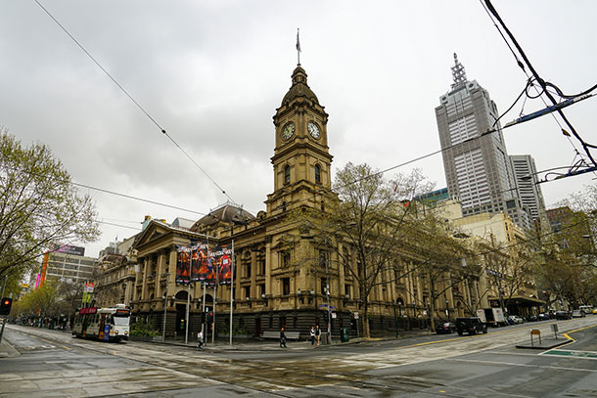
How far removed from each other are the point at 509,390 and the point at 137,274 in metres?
63.6

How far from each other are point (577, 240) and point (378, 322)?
934 inches

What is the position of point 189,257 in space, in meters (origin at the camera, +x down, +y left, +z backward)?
(5.88, 10.93, -35.78)

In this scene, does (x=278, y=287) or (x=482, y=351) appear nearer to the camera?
(x=482, y=351)

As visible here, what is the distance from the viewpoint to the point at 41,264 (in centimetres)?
2902

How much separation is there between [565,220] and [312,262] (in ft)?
84.8

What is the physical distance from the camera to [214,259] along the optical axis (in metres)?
34.2

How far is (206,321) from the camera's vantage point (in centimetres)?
3161

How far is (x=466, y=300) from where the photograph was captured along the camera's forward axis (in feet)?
236

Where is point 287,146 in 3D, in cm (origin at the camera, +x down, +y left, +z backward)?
(-710, 151, -4797)

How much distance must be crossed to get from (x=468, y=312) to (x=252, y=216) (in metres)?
47.7

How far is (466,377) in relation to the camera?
12.0 metres

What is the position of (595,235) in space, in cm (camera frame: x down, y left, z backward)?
(336, -2757, -3316)

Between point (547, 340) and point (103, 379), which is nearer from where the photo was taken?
point (103, 379)

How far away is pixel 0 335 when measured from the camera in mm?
28016

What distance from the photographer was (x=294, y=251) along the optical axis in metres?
40.5

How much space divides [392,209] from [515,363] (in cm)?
2021

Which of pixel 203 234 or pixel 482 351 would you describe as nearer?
pixel 482 351

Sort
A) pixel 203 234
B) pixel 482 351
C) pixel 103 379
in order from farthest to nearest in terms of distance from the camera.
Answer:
pixel 203 234
pixel 482 351
pixel 103 379

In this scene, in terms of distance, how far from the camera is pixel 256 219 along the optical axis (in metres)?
49.4

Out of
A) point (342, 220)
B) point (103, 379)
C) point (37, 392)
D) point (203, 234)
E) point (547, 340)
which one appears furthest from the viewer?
point (203, 234)

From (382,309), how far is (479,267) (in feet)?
61.2

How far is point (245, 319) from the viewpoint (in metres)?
45.4
